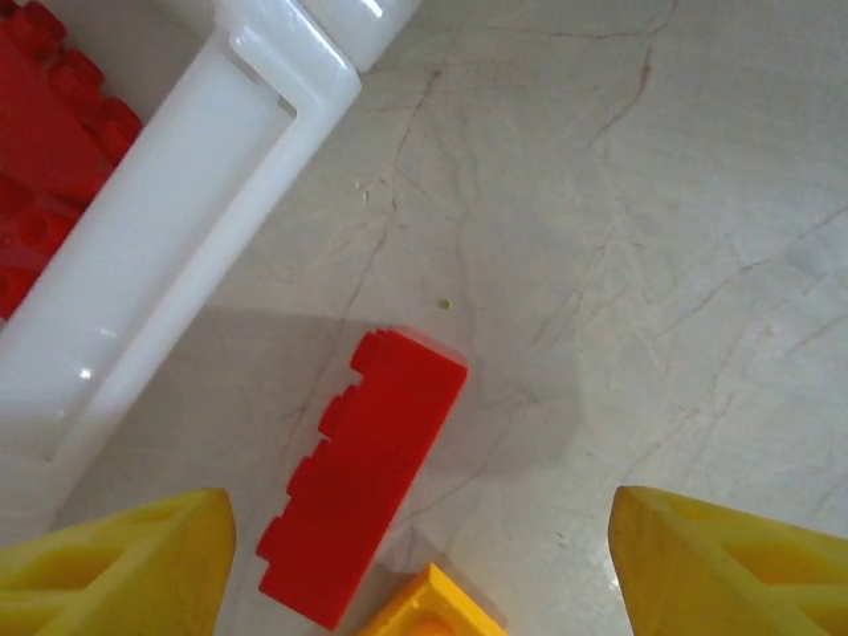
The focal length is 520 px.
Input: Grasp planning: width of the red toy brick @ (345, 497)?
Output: 0.8 in
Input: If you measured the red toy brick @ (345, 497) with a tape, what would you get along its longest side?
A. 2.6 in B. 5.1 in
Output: A
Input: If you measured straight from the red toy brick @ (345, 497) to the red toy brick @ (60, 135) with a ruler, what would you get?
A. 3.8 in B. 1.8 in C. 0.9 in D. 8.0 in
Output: A
